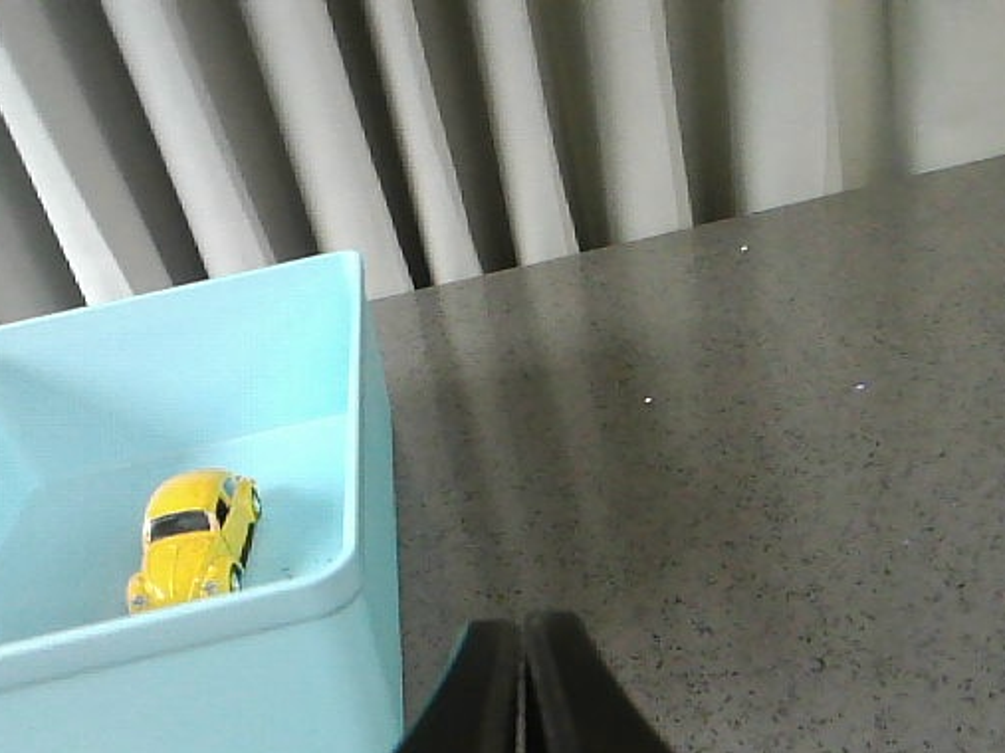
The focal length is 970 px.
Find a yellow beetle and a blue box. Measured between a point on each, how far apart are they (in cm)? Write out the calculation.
Yellow beetle: pixel (207, 510), depth ~ 45.9 cm
Blue box: pixel (82, 732), depth ~ 29.8 cm
Offset in the image plane ~ 5.7 cm
Depth offset = 45.9 - 29.8 = 16.1 cm
Total distance = sqrt(offset in the image plane**2 + depth offset**2) = sqrt(5.7**2 + 16.1**2) = 17.1 cm
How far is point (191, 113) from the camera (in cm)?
68.6
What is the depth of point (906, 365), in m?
0.52
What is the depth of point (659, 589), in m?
0.40
